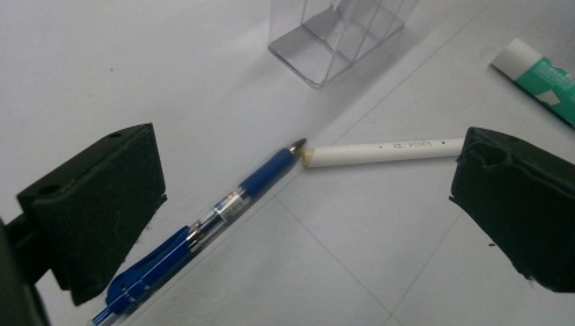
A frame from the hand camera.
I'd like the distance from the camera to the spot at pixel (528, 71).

0.24 m

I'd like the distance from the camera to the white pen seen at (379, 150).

0.20 m

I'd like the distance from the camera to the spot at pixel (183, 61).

0.22 m

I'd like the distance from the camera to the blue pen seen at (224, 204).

0.17 m

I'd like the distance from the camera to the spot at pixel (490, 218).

0.08 m

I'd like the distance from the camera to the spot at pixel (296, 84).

0.22 m

